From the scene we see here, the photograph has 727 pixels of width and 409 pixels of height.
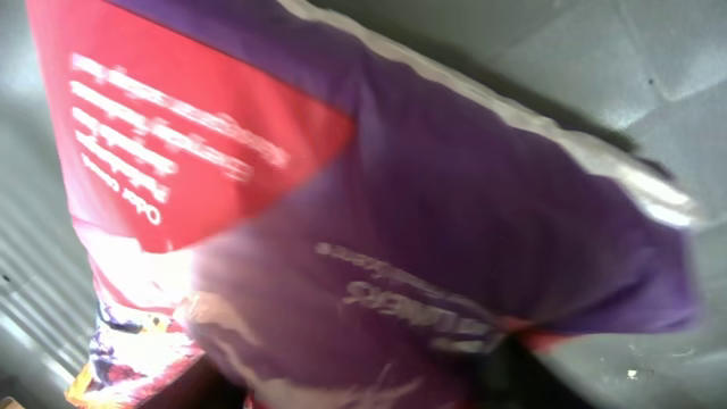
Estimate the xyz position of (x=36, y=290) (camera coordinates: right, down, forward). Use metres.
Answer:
(-0.175, 0.045, 0.194)

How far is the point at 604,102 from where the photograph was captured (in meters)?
0.103

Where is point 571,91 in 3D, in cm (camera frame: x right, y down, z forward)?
(5.9, -3.3, 10.4)

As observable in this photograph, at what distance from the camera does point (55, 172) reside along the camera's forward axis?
162 mm

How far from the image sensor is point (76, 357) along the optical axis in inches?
8.25

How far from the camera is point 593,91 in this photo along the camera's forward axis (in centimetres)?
10.3

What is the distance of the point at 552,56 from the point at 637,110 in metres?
0.029

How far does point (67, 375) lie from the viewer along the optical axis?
21.8cm

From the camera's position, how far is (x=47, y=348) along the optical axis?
0.700 ft

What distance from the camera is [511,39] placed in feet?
0.336

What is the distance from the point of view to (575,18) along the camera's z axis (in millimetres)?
96

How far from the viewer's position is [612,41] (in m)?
0.097

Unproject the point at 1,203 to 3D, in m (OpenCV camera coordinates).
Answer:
(-0.174, -0.001, 0.174)

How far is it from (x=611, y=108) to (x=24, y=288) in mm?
278

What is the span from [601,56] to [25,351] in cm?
31.0

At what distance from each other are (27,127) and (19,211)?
4.7cm
